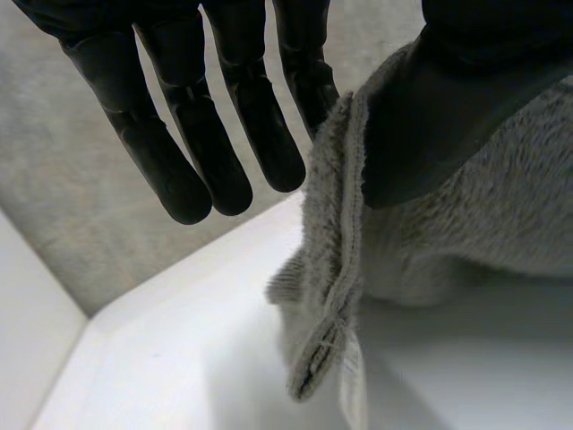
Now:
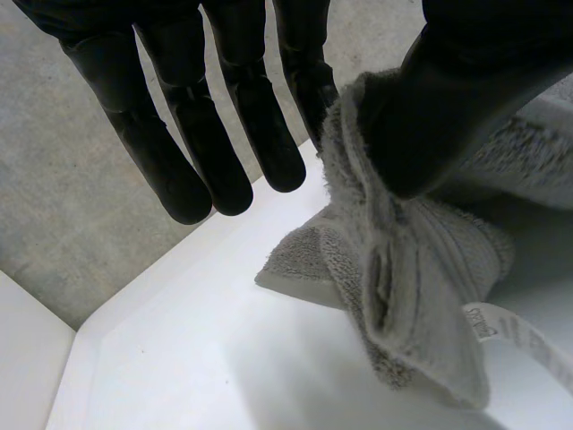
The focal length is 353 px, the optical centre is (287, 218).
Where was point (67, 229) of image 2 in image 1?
[99, 210]
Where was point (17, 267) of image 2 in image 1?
[43, 241]
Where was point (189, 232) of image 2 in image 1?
[223, 232]
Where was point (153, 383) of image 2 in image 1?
[161, 399]
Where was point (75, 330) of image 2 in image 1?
[89, 317]
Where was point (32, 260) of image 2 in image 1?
[59, 236]
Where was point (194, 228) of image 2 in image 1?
[230, 229]
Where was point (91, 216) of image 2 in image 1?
[126, 199]
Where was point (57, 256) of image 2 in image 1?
[84, 236]
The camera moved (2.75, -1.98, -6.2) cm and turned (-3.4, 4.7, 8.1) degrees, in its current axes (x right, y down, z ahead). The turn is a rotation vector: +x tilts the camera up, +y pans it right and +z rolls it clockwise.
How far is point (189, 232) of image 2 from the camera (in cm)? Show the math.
In image 1: (223, 232)
Lens distortion: small
Corrected for the turn = (223, 232) rotated by (3.4, -4.7, -8.1) degrees = (194, 222)
Shift in y = 222 - 232 = -10 px
Pixels from centre = 222 - 218 = 4 px
Depth = (focal length * move down - pixels from centre * move ahead) / shift = (353 * (-1.98) - 4 * (-6.2)) / (-10) = (-698.94 - (-24.8)) / (-10) = -674.14 / (-10) = 67.4 cm
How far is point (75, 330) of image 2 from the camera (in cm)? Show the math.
In image 1: (89, 317)
Lens distortion: small
Corrected for the turn = (89, 317) rotated by (3.4, -4.7, -8.1) degrees = (68, 329)
Shift in x = 68 - 75 = -7 px, too small to triangulate
Depth by eye ≈ 63.6 cm
